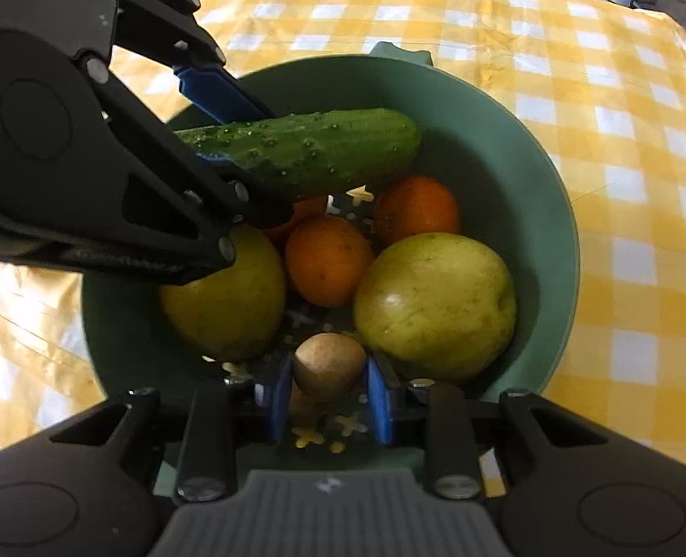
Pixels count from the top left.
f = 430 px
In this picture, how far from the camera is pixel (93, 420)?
around 7.3 centimetres
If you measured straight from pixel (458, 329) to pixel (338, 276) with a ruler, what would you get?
around 6.4 centimetres
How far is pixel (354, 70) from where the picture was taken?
around 19.8 centimetres
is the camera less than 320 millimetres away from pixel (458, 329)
yes
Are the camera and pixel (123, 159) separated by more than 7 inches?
no
